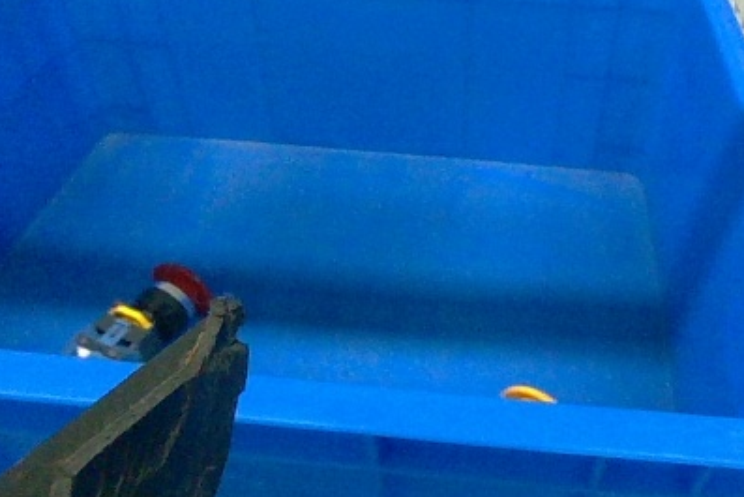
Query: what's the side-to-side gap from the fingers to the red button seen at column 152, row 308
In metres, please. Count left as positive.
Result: 0.186
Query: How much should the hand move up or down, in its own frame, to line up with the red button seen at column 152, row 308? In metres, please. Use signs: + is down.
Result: 0.188
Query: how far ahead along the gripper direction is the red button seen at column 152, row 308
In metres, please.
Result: 0.228
